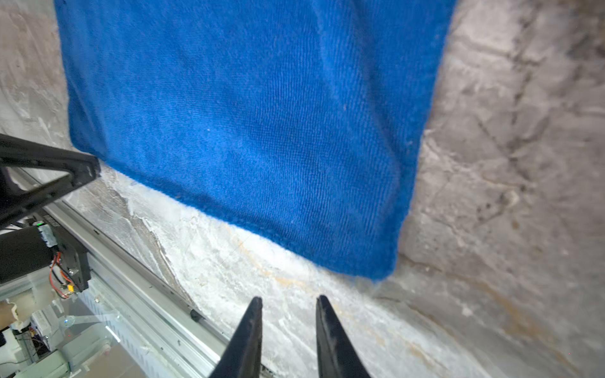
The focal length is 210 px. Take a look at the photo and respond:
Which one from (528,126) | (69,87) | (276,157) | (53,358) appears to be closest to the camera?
(528,126)

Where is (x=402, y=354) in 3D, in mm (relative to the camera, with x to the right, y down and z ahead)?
(48, 75, 107)

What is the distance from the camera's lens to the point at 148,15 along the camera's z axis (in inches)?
4.45

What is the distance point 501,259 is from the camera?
82 mm

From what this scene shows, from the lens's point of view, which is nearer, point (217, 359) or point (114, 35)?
point (114, 35)

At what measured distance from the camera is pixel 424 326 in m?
0.099

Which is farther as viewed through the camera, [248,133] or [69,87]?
[69,87]

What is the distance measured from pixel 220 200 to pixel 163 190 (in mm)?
55

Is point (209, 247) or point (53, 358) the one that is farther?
point (53, 358)

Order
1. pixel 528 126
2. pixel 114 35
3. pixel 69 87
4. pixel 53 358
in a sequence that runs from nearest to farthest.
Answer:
pixel 528 126 < pixel 114 35 < pixel 69 87 < pixel 53 358

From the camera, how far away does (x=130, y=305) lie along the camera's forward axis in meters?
0.247

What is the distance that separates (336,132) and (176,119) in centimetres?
9.7

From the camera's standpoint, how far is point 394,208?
0.297ft

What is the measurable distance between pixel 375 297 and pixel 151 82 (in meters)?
0.168

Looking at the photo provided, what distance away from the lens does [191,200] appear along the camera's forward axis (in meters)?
0.142

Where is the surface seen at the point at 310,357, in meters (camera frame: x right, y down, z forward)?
(0.005, 0.098, 0.134)

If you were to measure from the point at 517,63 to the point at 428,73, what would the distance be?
23mm

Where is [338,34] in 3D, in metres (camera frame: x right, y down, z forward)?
(0.013, -0.052, 0.077)

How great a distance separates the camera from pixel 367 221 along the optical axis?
96mm

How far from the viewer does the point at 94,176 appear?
0.166m

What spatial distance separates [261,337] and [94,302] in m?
0.371

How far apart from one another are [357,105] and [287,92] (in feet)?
0.100

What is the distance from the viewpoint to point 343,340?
0.071 m
